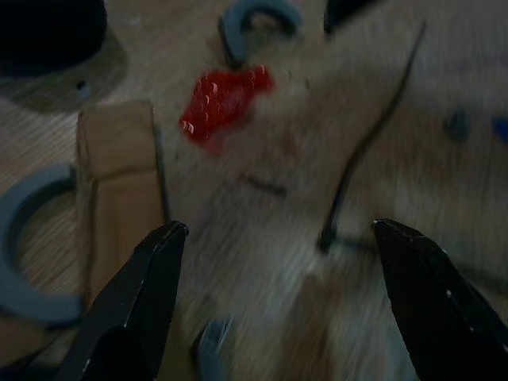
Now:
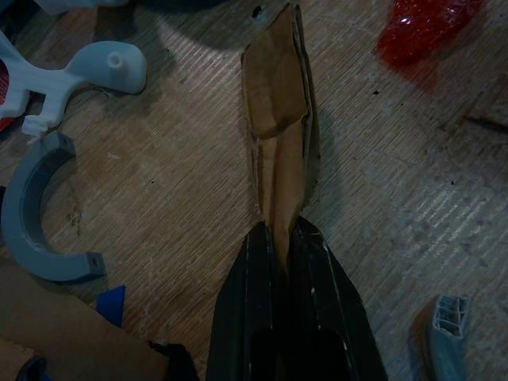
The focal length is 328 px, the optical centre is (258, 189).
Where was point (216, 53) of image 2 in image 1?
[36, 115]
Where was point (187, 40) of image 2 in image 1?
[6, 101]
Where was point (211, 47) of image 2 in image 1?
[32, 109]
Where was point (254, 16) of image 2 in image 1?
[78, 88]
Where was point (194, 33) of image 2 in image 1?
[15, 96]
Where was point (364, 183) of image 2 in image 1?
hidden
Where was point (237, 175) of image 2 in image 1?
[44, 225]
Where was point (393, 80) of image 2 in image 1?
[190, 148]
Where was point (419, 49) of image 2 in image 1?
[210, 127]
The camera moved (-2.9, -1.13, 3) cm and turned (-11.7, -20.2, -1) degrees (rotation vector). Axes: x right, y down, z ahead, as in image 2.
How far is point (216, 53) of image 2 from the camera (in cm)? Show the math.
In image 1: (36, 115)
Lens distortion: small
Without the rotation = (36, 115) rotated by (11.7, 20.2, 1) degrees = (170, 55)
Disparity in x = 170 − 216 = -46 px
Pixels from centre = 170 − 258 = -88 px
Depth = (focal length × move right − pixels from centre × move ahead) ÷ disparity = (328 × (-2.9) − (-88) × 3) ÷ (-46) = (-951.2 − (-264)) ÷ (-46) = -687.2 ÷ (-46) = 14.9 cm
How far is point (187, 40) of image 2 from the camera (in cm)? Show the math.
In image 1: (6, 101)
Lens distortion: small
Without the rotation = (6, 101) rotated by (11.7, 20.2, 1) degrees = (147, 44)
Disparity in x = 147 − 187 = -40 px
Pixels from centre = 147 − 258 = -111 px
Depth = (focal length × move right − pixels from centre × move ahead) ÷ disparity = (328 × (-2.9) − (-111) × 3) ÷ (-40) = (-951.2 − (-333)) ÷ (-40) = -618.2 ÷ (-40) = 15.5 cm
